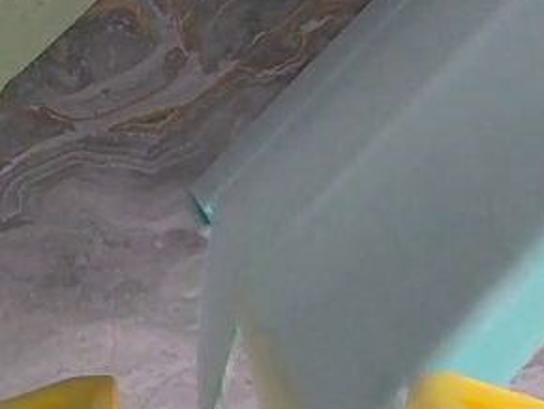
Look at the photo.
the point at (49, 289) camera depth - 23 centimeters.
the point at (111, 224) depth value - 23 centimeters.
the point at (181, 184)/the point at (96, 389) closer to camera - The point at (96, 389).
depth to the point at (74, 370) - 23 centimeters.
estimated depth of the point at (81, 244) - 23 centimeters.
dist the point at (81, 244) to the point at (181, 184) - 4 centimeters.
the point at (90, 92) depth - 22 centimeters.
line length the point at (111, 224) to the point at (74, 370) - 5 centimeters.
